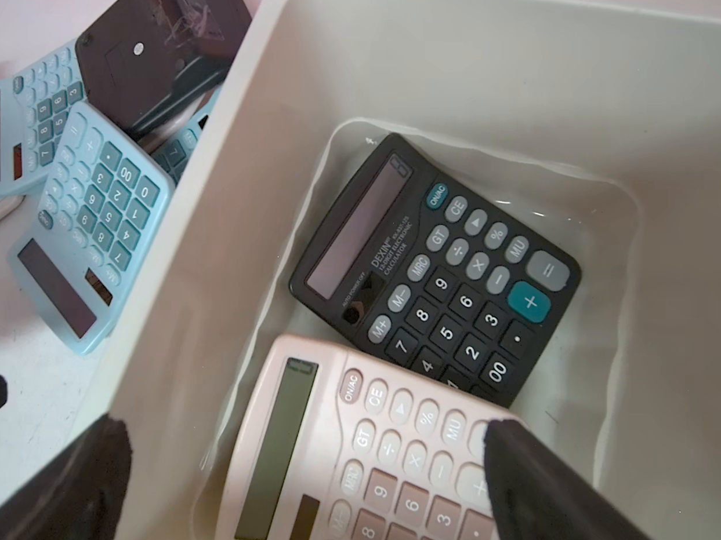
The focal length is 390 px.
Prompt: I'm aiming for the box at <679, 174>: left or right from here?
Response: right

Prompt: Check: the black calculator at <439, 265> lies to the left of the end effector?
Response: no

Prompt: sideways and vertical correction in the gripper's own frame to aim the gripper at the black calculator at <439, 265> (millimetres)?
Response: right: 77mm and down: 43mm

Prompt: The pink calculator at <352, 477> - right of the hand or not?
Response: yes

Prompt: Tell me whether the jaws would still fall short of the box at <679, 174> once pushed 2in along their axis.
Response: yes

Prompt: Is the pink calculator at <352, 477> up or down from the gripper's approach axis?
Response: down

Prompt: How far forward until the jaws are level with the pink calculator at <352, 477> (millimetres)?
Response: 69mm

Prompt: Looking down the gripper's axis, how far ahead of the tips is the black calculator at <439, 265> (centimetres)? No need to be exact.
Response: 14cm

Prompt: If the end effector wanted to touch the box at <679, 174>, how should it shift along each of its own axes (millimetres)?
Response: right: 169mm, up: 25mm and forward: 110mm

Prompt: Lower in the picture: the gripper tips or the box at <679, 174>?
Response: the gripper tips

